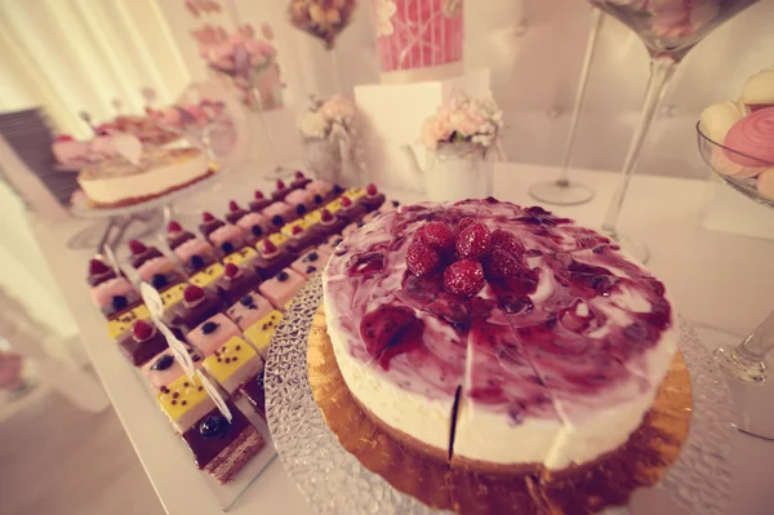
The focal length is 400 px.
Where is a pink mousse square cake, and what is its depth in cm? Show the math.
Position in the image: (167, 368)
Edge pixels: (146, 377), (199, 355)
Apparent size = sqrt((199 - 146)**2 + (377 - 355)**2) = 57 px
Real size ~ 4.3 cm
Depth = focal length * real size / apparent size = 400 * 4.3 / 57 = 30.2 cm
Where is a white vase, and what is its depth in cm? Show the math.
Position in the image: (458, 174)
Edge pixels: (425, 178), (493, 171)
Apparent size = sqrt((493 - 425)**2 + (178 - 171)**2) = 68 px
Real size ~ 7.3 cm
Depth = focal length * real size / apparent size = 400 * 7.3 / 68 = 42.9 cm
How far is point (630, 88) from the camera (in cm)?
50.3
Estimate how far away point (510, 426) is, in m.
0.191
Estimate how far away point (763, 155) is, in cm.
23.0
